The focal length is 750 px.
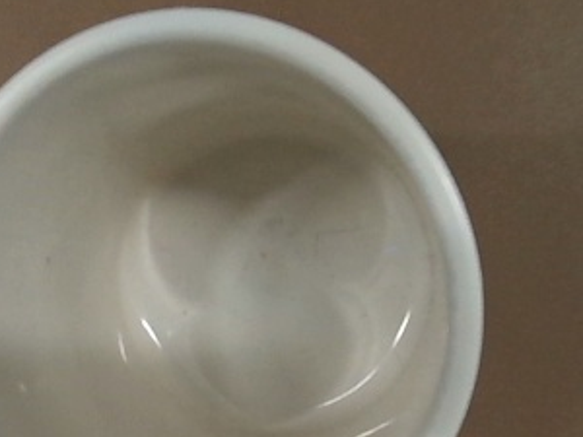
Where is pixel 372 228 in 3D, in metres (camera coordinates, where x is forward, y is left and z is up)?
(0.196, -0.020, -0.003)

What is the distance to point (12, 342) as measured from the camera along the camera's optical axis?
0.456ft

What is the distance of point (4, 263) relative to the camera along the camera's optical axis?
0.138 m

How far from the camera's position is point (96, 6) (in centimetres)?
21.8

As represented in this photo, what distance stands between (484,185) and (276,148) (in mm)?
62

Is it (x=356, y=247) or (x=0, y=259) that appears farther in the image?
(x=356, y=247)

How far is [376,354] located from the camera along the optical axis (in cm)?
19.5

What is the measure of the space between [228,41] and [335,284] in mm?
96

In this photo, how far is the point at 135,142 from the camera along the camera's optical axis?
0.539ft

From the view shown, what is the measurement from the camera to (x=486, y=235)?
0.214 meters

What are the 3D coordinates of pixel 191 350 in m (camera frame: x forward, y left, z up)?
(0.198, 0.027, -0.036)

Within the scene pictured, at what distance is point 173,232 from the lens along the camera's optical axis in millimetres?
197

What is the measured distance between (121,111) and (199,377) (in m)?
0.082

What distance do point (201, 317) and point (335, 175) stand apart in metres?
0.051

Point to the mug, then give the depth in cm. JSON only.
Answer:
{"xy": [205, 290], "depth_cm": 20.0}

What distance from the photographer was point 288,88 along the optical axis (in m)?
0.141

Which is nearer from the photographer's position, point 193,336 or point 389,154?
point 389,154

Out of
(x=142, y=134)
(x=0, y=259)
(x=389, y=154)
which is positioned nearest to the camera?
(x=389, y=154)
